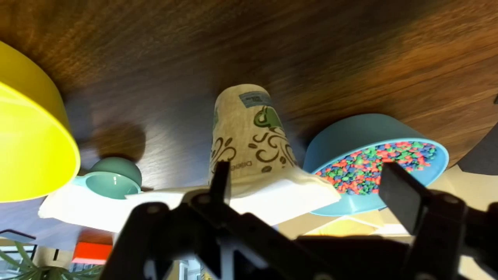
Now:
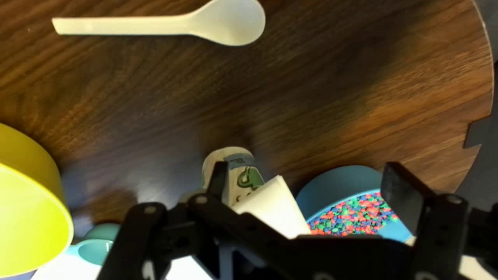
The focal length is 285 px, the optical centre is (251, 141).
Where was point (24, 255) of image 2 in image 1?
[32, 182]
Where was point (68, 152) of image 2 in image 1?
[71, 77]
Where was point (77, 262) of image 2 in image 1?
[85, 193]
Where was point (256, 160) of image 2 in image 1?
[273, 101]
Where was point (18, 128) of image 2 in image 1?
[13, 46]
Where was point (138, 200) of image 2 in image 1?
[146, 136]
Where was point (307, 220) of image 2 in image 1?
[319, 168]
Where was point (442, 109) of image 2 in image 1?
[485, 56]
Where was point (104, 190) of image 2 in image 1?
[111, 122]
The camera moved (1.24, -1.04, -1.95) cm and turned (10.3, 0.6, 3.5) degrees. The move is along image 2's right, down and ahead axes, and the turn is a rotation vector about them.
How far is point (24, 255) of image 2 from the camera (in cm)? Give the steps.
In image 1: (32, 182)
Lens distortion: small
With the camera's turn undone = (32, 182) rotated by (-10.3, -0.6, -3.5) degrees = (21, 251)
Parallax in y = 251 - 255 = -4 px, too small to triangulate
Estimated depth ~ 27.9 cm
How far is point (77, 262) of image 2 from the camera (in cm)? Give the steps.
In image 1: (85, 193)
Lens distortion: small
With the camera's turn undone = (85, 193) rotated by (-10.3, -0.6, -3.5) degrees = (77, 260)
Parallax in y = 260 - 262 = -2 px, too small to triangulate
Estimated depth ~ 38.4 cm
